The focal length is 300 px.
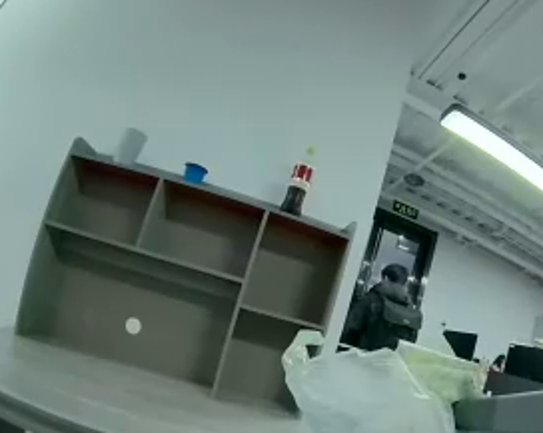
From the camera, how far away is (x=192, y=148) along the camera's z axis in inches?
41.24

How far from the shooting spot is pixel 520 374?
1.819 m

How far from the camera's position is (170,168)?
102.2cm

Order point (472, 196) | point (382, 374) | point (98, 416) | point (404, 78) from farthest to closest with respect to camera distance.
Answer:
point (472, 196) > point (404, 78) > point (98, 416) > point (382, 374)

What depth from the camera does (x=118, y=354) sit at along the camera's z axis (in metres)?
0.845

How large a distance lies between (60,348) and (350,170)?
3.605 ft

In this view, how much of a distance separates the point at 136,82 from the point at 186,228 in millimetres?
593

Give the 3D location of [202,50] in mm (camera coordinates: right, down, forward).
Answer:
(-266, -639, 1169)

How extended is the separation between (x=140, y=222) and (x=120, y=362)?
1.449 ft

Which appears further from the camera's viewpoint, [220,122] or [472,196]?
[472,196]

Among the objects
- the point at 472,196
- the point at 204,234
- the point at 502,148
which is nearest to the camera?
the point at 204,234

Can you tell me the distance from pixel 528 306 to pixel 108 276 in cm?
514.1

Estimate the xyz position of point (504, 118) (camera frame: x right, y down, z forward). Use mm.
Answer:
(1784, -909, 2075)

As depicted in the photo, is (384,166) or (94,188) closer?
(94,188)

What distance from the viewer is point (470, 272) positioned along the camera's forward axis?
11.527ft

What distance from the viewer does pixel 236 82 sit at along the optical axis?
3.728 feet

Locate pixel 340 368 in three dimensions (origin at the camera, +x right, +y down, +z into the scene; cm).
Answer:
(4.1, 9.1, 16.4)

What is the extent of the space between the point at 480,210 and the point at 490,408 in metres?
3.990

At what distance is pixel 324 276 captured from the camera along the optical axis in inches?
37.73

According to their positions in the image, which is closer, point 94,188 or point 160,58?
point 94,188

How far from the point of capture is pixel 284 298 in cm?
92.9

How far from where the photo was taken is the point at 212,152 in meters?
1.049

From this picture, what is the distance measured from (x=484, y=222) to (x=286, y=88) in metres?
3.490
